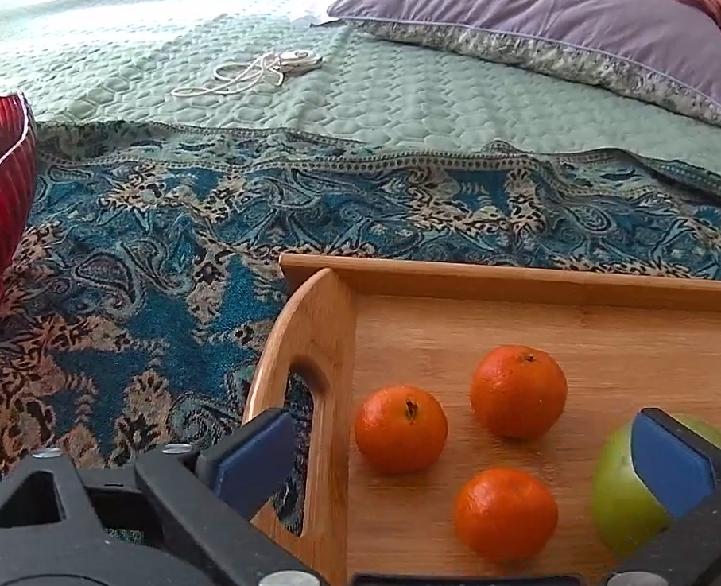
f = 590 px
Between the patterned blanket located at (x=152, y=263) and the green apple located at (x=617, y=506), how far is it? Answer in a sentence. Measured point to point, the green apple located at (x=617, y=506) and the patterned blanket located at (x=152, y=263) are 0.284 meters apart.
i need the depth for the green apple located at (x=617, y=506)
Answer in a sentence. Measured from the camera, the green apple located at (x=617, y=506) is 0.175 meters away.
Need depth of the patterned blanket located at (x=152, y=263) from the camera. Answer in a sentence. Measured from the camera, the patterned blanket located at (x=152, y=263) is 0.345 meters away.
